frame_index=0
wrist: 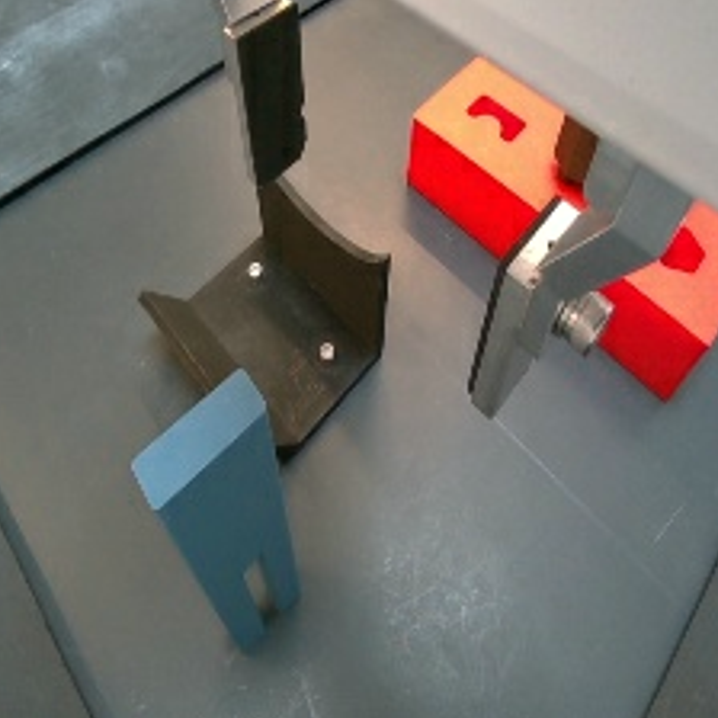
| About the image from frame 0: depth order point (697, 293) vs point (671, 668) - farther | point (697, 293) |
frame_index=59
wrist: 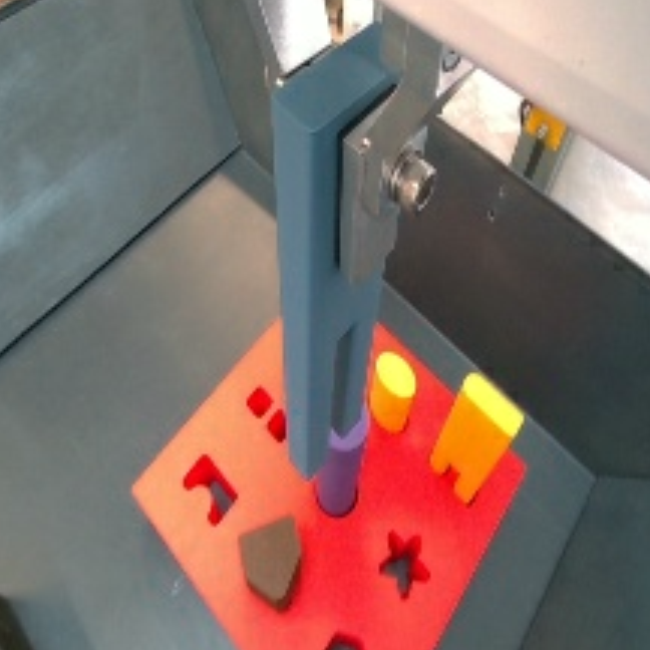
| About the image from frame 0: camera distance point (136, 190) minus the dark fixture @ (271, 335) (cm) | 6.7 |
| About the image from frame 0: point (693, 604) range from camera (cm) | 28.0 |
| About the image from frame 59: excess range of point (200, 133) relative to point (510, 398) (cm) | 9.9 |
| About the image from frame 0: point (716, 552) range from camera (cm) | 29.2 |
